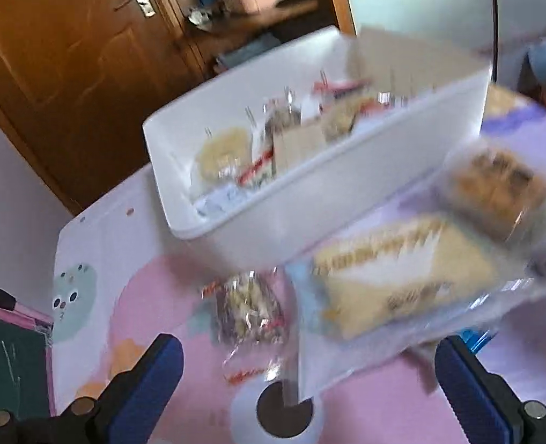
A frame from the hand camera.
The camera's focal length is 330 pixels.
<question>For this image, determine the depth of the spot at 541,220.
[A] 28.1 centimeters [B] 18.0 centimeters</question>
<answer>B</answer>
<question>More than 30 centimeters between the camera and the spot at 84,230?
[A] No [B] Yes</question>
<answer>B</answer>
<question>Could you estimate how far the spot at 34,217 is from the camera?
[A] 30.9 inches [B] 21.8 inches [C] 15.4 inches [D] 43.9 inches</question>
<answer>D</answer>
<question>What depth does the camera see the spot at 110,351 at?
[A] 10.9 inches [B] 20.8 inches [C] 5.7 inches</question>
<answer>A</answer>
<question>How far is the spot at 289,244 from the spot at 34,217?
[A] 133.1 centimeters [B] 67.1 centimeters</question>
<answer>A</answer>
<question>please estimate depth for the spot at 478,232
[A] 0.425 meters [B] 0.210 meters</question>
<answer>B</answer>
